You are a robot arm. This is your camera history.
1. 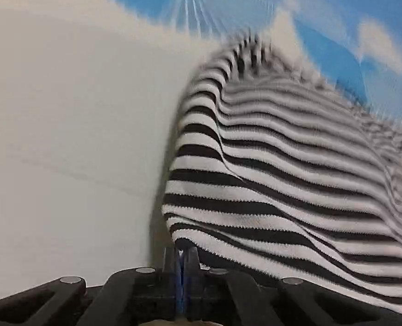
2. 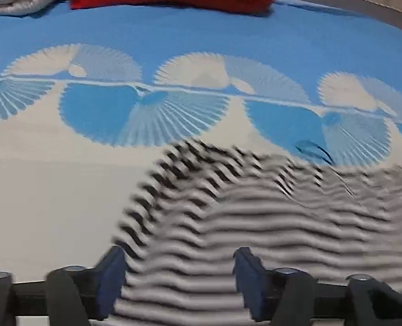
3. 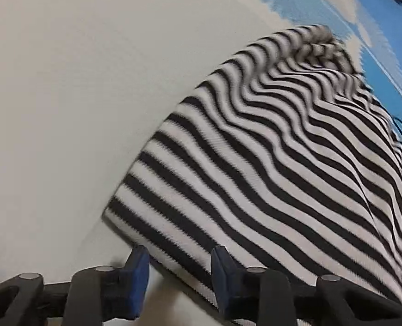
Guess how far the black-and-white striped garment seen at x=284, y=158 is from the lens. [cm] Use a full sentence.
Seen from the camera, the black-and-white striped garment seen at x=284, y=158 lies at a depth of 23.4 cm.
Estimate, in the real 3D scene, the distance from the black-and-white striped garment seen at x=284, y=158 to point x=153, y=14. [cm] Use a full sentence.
The actual distance between the black-and-white striped garment seen at x=284, y=158 and point x=153, y=14 is close to 16.2 cm.
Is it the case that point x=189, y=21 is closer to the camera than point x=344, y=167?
no
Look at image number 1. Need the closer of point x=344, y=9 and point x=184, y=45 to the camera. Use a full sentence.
Between point x=344, y=9 and point x=184, y=45, the lens is nearest to point x=184, y=45.
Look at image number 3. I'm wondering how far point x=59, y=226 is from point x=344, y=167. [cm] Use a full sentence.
As the crow flies, point x=344, y=167 to point x=59, y=226 is 20.5 cm.
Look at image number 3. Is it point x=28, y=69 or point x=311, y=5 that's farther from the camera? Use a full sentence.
Checking point x=28, y=69 against point x=311, y=5, the farther from the camera turns out to be point x=311, y=5.
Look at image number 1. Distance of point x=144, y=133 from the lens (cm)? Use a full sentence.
The estimated depth of point x=144, y=133 from the camera is 27.0 cm.
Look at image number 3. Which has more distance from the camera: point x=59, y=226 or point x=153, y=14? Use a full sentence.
Seen from the camera, of point x=153, y=14 and point x=59, y=226 the further one is point x=153, y=14.
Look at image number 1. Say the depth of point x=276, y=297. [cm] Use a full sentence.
From where the picture was taken, point x=276, y=297 is about 9.3 cm away.
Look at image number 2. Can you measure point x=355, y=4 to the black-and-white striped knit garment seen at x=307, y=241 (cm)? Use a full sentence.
The actual distance between point x=355, y=4 and the black-and-white striped knit garment seen at x=307, y=241 is close to 125.3 cm.
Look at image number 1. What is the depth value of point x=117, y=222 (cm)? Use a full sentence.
From where the picture was taken, point x=117, y=222 is about 22.9 cm away.
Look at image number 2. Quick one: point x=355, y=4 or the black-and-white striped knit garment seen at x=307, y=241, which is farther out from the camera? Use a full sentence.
Of the black-and-white striped knit garment seen at x=307, y=241 and point x=355, y=4, the more distant from the viewpoint is point x=355, y=4.
